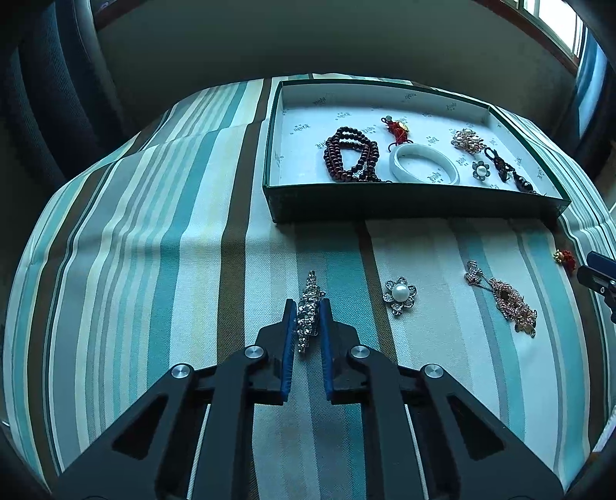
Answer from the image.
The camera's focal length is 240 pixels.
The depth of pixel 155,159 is 225 mm.
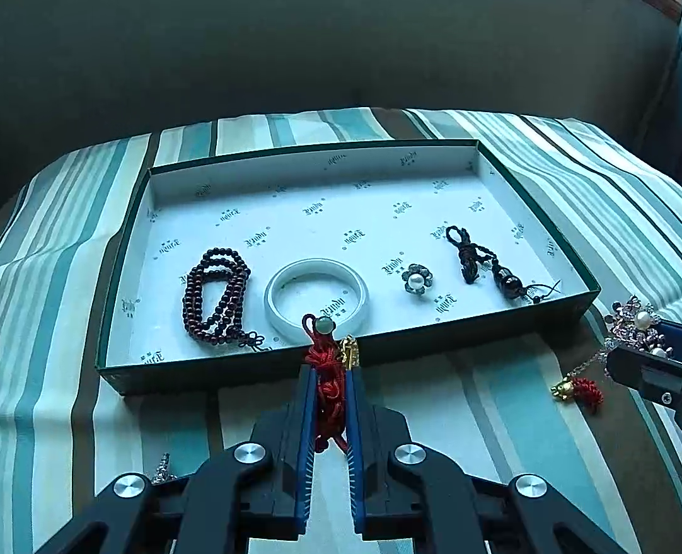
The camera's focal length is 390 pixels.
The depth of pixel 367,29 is 660 mm.
